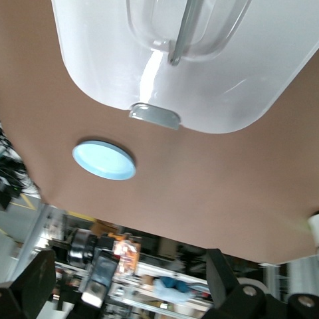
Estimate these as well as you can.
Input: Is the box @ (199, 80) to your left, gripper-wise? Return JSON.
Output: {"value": false}
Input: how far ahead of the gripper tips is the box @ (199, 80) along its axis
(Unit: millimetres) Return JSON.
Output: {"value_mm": 118}
